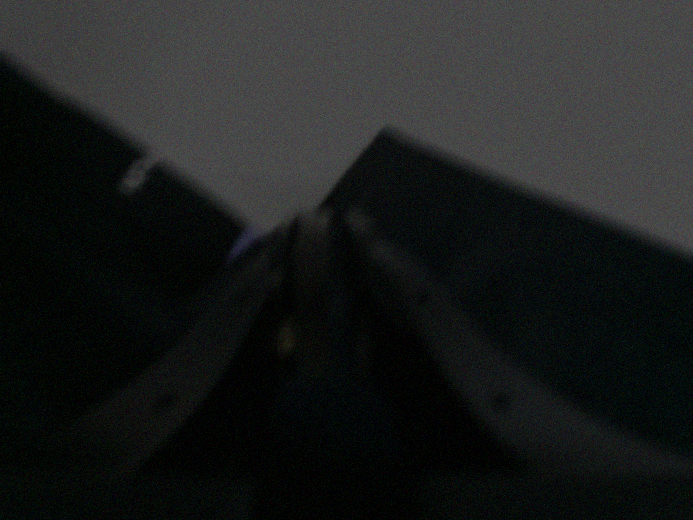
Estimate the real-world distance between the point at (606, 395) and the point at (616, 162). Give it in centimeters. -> 10.2 cm.
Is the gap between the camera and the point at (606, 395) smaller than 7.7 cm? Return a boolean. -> False
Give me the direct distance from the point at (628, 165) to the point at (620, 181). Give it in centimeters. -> 0.7 cm.
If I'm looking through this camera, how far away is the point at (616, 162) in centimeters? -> 18.1 cm.
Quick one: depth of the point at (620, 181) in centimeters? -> 18.0 cm.
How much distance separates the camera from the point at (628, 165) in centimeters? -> 18.0 cm.
